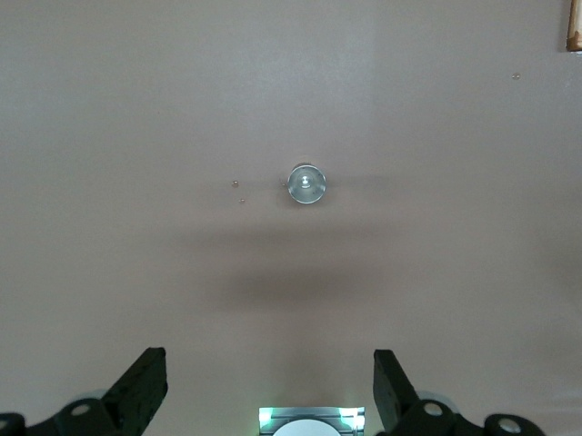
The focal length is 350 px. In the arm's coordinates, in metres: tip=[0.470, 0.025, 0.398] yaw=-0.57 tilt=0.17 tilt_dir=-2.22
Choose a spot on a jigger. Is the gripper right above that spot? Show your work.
Jigger: at (306, 184)
Where the gripper would land: (291, 195)
Error right in the image ≈ 0.023 m
Error up in the image ≈ 0.033 m
Image right, in the arm's axes = (cos(yaw), sin(yaw)) = (cos(-0.57), sin(-0.57)) = (0.842, -0.540)
Image up, in the arm's axes = (-sin(yaw), cos(yaw)) = (0.540, 0.842)
Move = error right × image right + error up × image up = 0.023 × (0.842, -0.540) + 0.033 × (0.540, 0.842) = (0.037, 0.015) m
New position = tip + move = (0.470, 0.025) + (0.037, 0.015) = (0.507, 0.040) m
Distance to move = √(0.037² + 0.015²) = 0.040 m
Lined up (within 0.02 m)? 0.040 ≥ 0.02, so no
